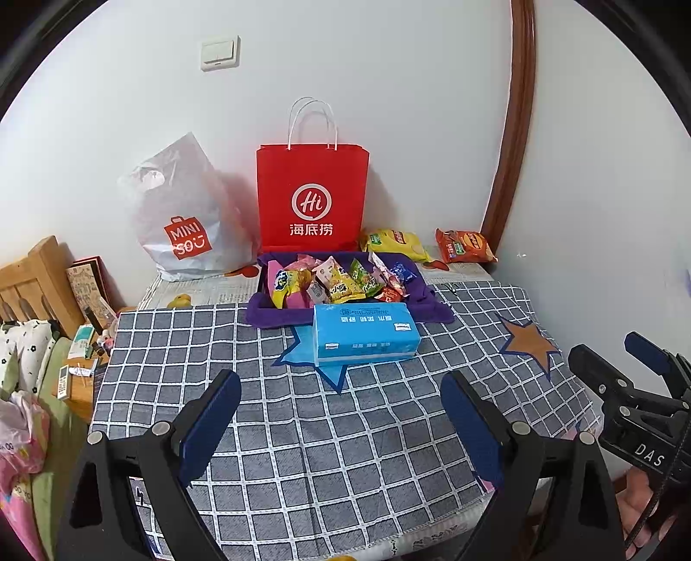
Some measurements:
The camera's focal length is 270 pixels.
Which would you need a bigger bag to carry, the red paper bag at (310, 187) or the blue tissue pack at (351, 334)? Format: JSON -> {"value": "the red paper bag"}
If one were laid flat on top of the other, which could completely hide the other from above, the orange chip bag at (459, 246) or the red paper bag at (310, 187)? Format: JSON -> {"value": "the red paper bag"}
